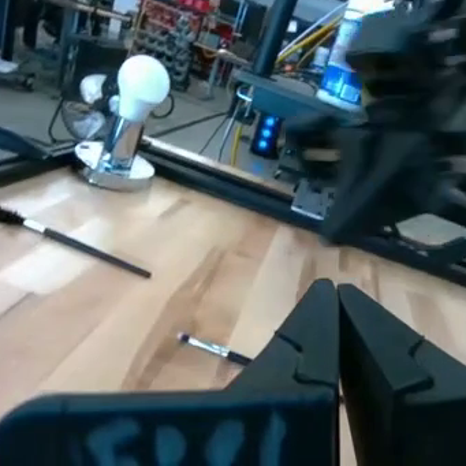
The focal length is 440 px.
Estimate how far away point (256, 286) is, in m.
0.434
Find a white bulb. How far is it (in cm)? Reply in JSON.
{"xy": [142, 75], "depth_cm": 50.6}
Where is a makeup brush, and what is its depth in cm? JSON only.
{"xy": [6, 215], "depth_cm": 38.5}
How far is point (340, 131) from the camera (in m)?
0.311
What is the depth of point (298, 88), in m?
0.970
